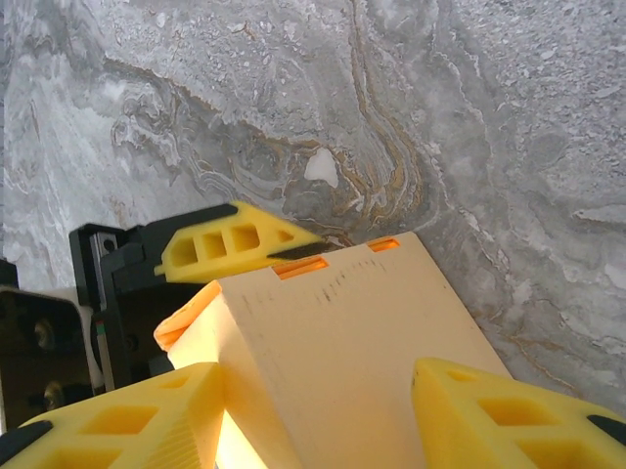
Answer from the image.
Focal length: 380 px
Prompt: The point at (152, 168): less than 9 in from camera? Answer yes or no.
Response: No

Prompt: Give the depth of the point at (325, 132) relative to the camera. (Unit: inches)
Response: About 7.5 in

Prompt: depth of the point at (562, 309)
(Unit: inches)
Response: About 5.2 in

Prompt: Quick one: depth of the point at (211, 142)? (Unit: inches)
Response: About 9.6 in

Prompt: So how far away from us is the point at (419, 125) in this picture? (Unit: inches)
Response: About 6.3 in

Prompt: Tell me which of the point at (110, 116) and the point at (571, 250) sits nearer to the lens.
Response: The point at (571, 250)

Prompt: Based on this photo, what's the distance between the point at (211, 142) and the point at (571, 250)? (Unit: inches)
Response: About 7.9 in

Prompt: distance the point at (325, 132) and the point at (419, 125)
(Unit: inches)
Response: About 1.9 in

